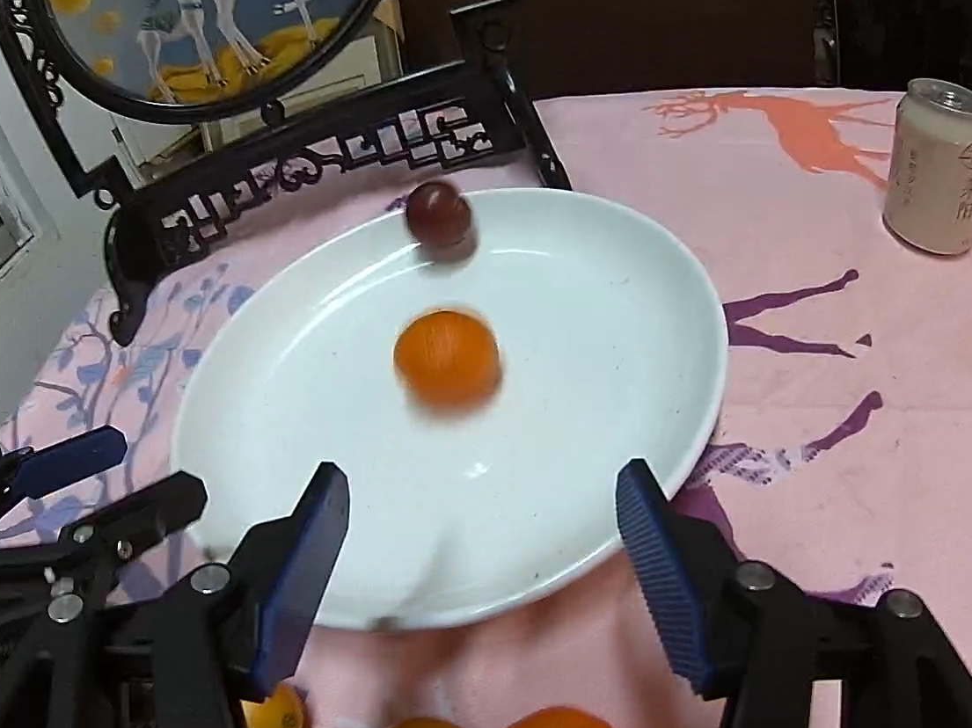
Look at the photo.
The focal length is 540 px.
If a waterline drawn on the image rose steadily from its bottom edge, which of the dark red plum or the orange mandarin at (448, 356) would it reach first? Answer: the orange mandarin
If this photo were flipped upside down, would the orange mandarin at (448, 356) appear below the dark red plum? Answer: no
